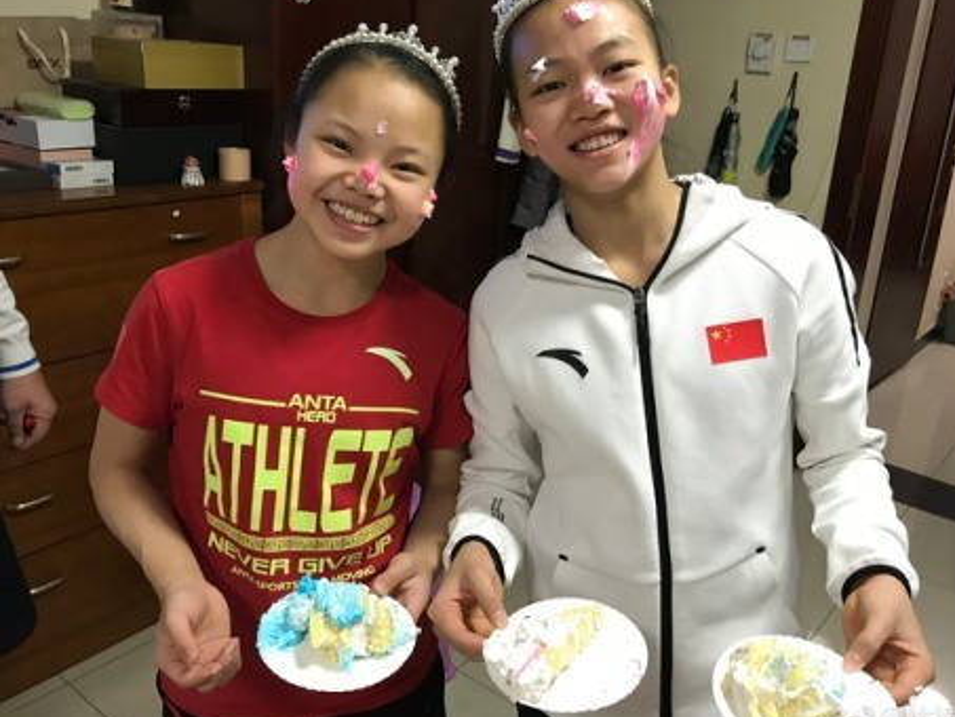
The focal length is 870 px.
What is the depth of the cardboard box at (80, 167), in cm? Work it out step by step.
Edge pixels: (45, 166), (114, 168)
Physical span ≈ 16.7 cm
Span in the image = √((114 − 45)² + (168 − 166)²) = 69 px
Distance = focal length × physical span ÷ span in the image = 870 × 16.7 ÷ 69 = 210.6 cm
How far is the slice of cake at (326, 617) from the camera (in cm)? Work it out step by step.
Edge pixels: (264, 612), (414, 638)
Physical span ≈ 18.4 cm
Span in the image = √((414 − 264)² + (638 − 612)²) = 152 px
Distance = focal length × physical span ÷ span in the image = 870 × 18.4 ÷ 152 = 105.3 cm
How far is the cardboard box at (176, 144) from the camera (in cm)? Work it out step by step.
Edge pixels: (96, 141), (244, 143)
Physical span ≈ 38.6 cm
Span in the image = √((244 − 96)² + (143 − 141)²) = 148 px
Distance = focal length × physical span ÷ span in the image = 870 × 38.6 ÷ 148 = 226.9 cm
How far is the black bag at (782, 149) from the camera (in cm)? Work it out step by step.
Edge pixels: (792, 106), (775, 203)
Physical span ≈ 39.5 cm
Span in the image = √((792 − 775)² + (203 − 106)²) = 98 px
Distance = focal length × physical span ÷ span in the image = 870 × 39.5 ÷ 98 = 350.7 cm
